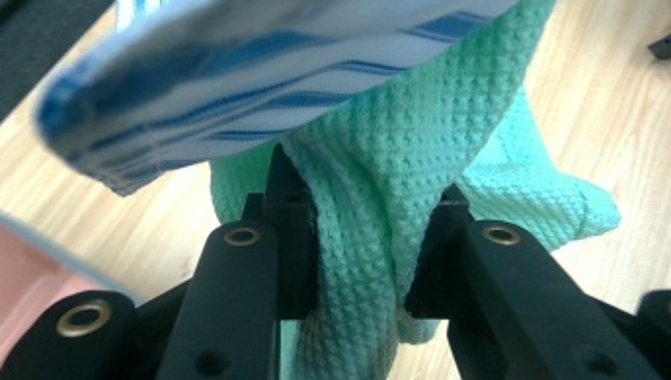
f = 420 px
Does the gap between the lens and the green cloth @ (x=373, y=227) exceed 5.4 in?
No.
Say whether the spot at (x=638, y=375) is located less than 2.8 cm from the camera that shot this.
No.
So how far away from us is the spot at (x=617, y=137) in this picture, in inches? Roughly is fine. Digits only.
12
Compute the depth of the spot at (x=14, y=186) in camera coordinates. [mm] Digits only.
331
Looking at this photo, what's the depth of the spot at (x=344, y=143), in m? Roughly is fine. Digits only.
0.07
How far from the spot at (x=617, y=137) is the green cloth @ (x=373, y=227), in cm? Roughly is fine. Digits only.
29
